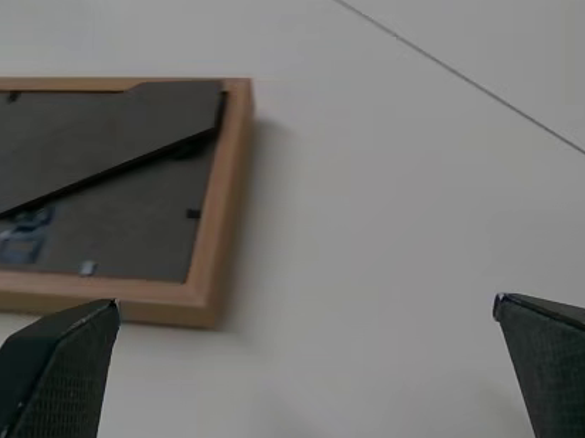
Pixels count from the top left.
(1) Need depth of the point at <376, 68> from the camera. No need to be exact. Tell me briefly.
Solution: Roughly 274 millimeters from the viewpoint.
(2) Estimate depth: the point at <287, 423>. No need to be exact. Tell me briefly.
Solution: About 186 millimeters from the camera.
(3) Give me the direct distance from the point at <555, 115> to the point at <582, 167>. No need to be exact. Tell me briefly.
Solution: Around 29 millimeters, point to point.
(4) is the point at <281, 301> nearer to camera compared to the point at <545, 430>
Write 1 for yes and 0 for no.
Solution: 0
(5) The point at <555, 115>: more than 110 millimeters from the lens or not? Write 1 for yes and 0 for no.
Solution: 1
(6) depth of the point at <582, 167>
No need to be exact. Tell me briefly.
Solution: 235 millimeters.
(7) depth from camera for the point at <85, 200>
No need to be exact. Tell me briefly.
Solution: 219 millimeters, roughly.
